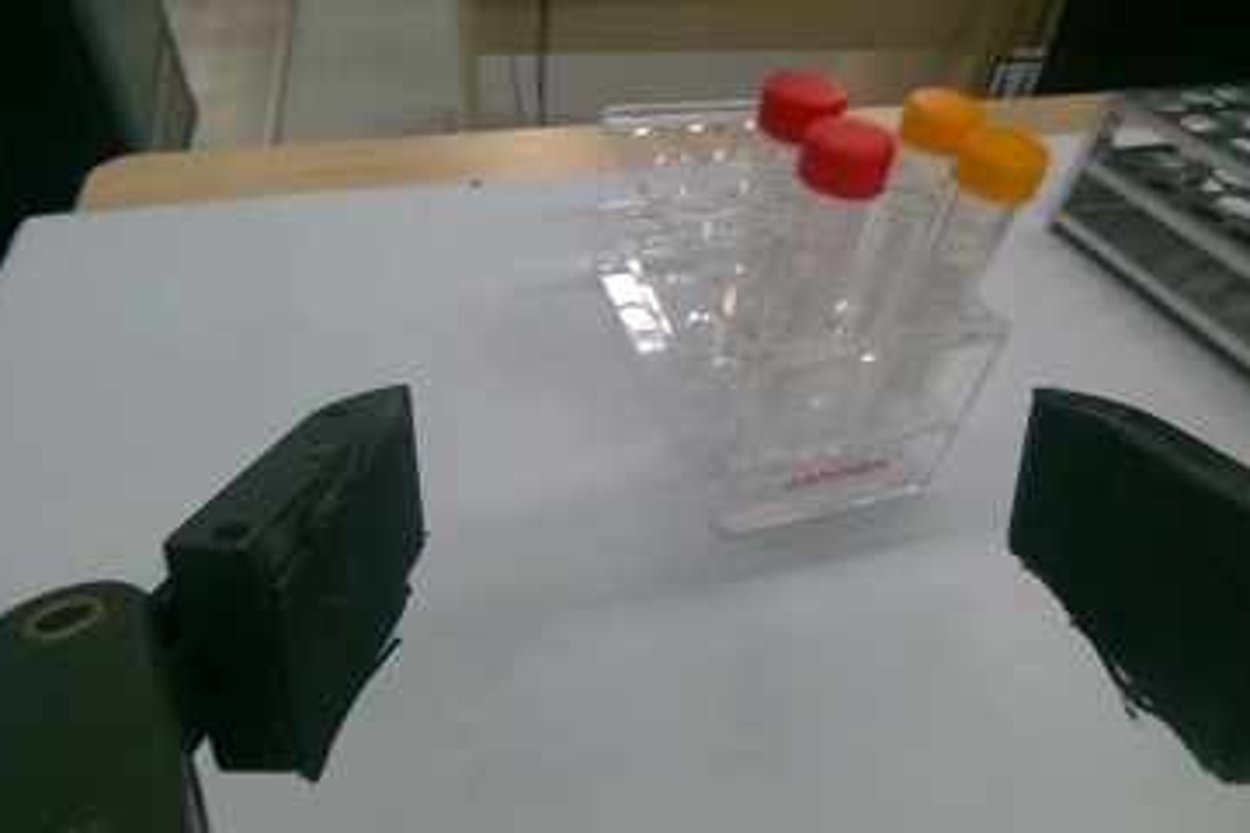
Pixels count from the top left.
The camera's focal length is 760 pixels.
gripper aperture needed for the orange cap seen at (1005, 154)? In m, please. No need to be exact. Approximately 0.02 metres
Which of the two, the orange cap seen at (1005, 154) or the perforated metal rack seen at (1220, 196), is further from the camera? The perforated metal rack
